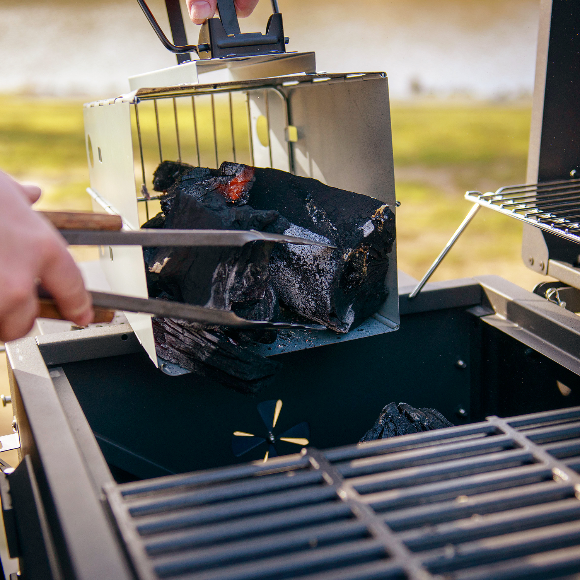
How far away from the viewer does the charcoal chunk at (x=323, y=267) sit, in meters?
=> It's about 0.708 meters away.
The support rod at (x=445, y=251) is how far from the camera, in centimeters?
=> About 79.5 centimeters.
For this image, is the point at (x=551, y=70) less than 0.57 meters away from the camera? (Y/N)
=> N.
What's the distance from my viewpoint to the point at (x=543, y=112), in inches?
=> Somewhere near 33.7 inches.
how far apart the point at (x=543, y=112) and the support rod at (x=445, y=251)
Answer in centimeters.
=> Around 18.3 centimeters, point to point.
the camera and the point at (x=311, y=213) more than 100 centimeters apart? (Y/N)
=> N.
